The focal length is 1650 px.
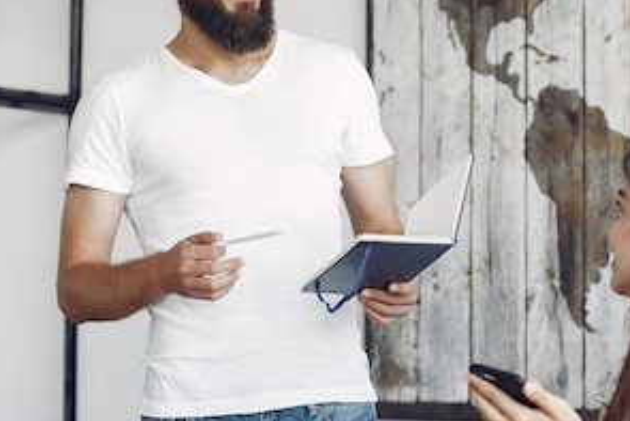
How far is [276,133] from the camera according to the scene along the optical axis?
106 inches

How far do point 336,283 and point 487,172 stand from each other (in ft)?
4.08

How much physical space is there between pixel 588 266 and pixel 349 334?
3.06 feet

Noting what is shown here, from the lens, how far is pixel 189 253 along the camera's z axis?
2372mm

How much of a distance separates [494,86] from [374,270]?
1.31 meters

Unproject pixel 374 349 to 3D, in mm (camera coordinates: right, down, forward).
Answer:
(139, 323, 3819)

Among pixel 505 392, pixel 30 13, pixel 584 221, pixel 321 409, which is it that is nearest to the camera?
pixel 505 392

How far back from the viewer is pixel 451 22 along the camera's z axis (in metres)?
3.73

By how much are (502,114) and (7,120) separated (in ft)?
4.51

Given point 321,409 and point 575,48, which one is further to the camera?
point 575,48

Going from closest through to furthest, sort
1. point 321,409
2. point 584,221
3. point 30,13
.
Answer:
1. point 321,409
2. point 584,221
3. point 30,13

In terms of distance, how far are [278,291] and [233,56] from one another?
40 centimetres

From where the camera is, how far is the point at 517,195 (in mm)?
3562

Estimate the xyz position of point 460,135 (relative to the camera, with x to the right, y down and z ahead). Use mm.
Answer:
(325, -167, 3690)

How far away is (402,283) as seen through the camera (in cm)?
255

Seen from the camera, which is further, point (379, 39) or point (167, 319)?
point (379, 39)

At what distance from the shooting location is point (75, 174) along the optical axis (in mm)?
2721

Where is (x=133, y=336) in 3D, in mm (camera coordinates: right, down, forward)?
(-474, 329, 4288)

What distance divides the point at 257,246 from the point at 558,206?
1.05 meters

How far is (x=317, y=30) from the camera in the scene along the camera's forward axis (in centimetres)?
403

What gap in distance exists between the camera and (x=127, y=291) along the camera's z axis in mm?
2546

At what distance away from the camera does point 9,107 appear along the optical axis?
14.0ft

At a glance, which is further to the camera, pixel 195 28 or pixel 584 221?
pixel 584 221
